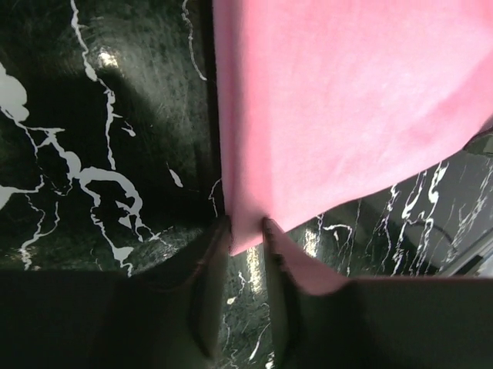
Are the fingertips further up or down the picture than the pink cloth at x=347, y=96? down
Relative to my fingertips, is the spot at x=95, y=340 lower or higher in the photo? lower
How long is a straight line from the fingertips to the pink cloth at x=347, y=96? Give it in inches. 3.2
